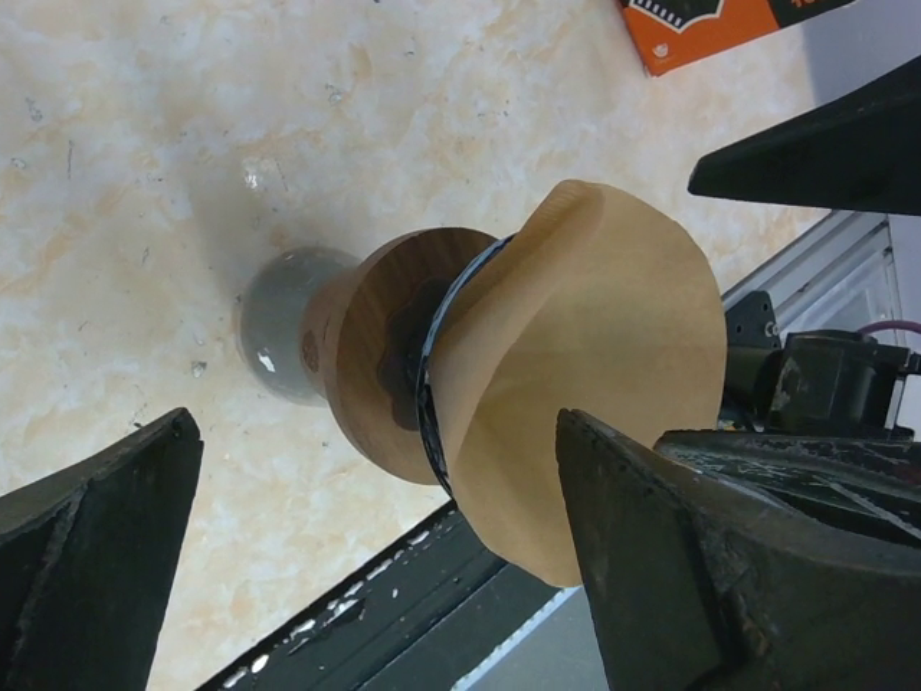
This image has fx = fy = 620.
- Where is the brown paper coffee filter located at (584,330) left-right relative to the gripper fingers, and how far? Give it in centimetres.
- 6.9cm right
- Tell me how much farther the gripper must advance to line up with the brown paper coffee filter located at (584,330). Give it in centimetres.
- 5.5cm
